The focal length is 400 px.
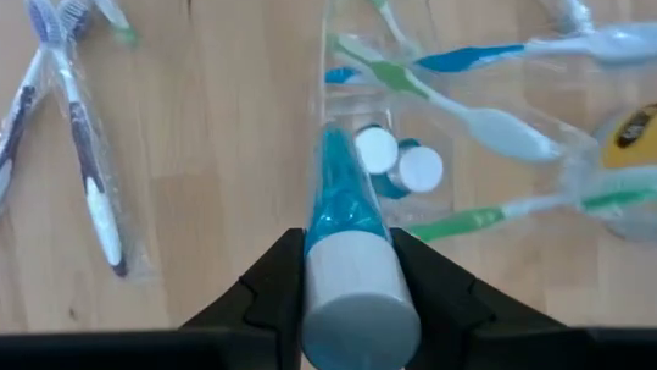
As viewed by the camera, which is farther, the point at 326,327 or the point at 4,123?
the point at 4,123

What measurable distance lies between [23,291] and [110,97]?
14.5 centimetres

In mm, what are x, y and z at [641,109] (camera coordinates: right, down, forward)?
(224, -54, 290)

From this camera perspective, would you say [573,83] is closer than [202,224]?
No

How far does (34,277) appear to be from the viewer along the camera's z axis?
0.857ft

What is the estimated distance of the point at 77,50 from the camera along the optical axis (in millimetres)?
251

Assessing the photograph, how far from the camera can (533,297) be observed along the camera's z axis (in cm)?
31.7

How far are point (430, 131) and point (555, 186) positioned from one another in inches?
4.33

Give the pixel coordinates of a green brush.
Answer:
[393,65]

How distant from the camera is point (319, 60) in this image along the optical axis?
282 mm

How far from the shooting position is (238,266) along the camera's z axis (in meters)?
0.281

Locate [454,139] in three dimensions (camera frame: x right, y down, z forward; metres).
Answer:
(0.093, -0.034, 0.299)

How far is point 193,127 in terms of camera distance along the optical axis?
271 mm

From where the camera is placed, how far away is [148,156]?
0.268 m

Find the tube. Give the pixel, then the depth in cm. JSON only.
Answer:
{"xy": [344, 237], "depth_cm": 8.4}

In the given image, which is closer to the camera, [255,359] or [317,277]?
[255,359]

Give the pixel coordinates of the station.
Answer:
[377,122]

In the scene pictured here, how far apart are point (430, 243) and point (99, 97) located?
25.9 centimetres

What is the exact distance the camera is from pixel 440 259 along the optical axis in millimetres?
86

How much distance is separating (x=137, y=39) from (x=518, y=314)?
0.282 m
